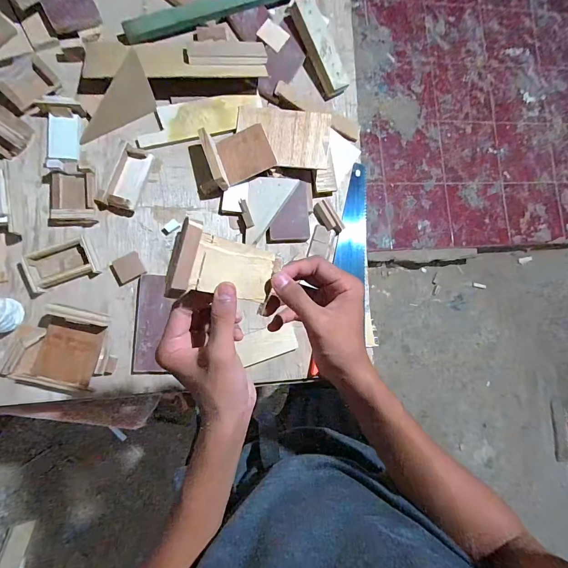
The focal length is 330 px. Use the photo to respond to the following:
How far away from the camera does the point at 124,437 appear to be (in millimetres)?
1293

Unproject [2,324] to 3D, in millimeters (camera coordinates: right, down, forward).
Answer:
(-495, 71, 574)

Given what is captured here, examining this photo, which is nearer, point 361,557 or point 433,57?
point 361,557

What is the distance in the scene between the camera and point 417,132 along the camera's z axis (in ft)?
5.018

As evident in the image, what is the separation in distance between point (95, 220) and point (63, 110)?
9.13 inches

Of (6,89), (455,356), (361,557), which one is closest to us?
(361,557)

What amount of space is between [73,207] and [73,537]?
1.354m

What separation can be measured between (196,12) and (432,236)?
121.1 cm

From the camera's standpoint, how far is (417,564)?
244 mm

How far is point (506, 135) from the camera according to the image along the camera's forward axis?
1.626 m

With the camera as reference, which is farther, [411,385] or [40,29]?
[411,385]

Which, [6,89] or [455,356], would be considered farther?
[455,356]

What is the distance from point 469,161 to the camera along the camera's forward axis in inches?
61.68

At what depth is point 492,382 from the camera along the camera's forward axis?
1563 millimetres

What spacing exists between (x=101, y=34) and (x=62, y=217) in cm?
41.4

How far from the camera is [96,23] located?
69.7 centimetres

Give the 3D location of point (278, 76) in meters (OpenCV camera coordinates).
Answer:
(-0.013, -0.484, 0.764)

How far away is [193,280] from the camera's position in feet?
0.914

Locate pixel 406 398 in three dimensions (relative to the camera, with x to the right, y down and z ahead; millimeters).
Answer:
(564, 530, 1507)

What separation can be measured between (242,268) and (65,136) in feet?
2.039

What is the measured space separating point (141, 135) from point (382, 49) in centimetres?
140.0

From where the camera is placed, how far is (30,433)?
4.190ft

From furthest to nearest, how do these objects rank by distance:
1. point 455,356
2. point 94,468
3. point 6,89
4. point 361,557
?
point 455,356, point 94,468, point 6,89, point 361,557
